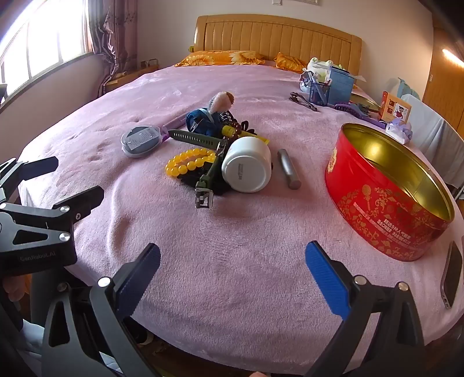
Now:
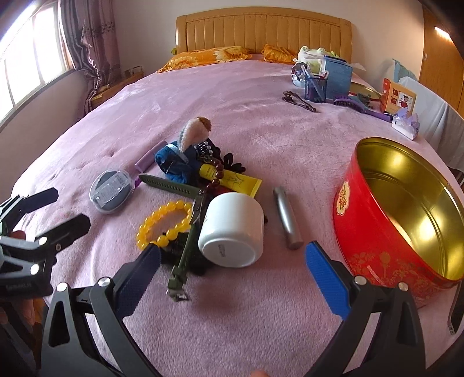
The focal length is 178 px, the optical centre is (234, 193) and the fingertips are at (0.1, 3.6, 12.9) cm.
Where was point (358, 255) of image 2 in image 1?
[345, 197]
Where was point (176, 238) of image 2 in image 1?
[202, 165]
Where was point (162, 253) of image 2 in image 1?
[188, 176]
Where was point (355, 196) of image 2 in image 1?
[343, 155]
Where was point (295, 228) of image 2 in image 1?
[294, 172]
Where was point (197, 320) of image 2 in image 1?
[214, 226]
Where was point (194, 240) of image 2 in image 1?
[218, 165]
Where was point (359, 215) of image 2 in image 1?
[344, 164]
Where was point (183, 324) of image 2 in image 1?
[200, 229]
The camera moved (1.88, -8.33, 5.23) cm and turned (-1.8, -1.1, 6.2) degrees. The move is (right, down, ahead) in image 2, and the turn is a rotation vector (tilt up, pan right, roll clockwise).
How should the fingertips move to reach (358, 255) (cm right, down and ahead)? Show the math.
Same point in image 1: (345, 197)
Lens distortion: too large to triangulate
Depth by eye ≈ 14.5 cm
Right of the camera ≈ 13.1 cm
Down from the camera ≈ 6.6 cm
From the fingertips = (right, down, depth) - fingertips = (13.1, 6.6, 14.5) - (0.1, 3.6, 12.9) = (13.0, 3.0, 1.6) cm
Would closing now pinch that exact spot? no
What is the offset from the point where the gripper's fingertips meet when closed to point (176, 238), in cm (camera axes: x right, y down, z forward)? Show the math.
Same point in image 1: (202, 165)
Lens distortion: small
Corrected for the turn = (202, 165) rotated by (1.8, 1.1, -6.2) degrees = (202, 163)
Shift in y = 163 - 238 = -75 px
Pixels from centre = 163 - 193 = -30 px
Depth = (focal length * move down - pixels from centre * move ahead) / shift = (178 * (-8.33) - (-30) * 5.23) / (-75) = (-1482.74 - (-156.9)) / (-75) = -1325.84 / (-75) = 17.7 cm
Right of the camera ≈ -6.0 cm
Down from the camera ≈ 4.8 cm
From the fingertips = (right, down, depth) - fingertips = (-6.0, 4.8, 17.7) - (0.1, 3.6, 12.9) = (-6.1, 1.2, 4.8) cm
Would closing now pinch that exact spot? no
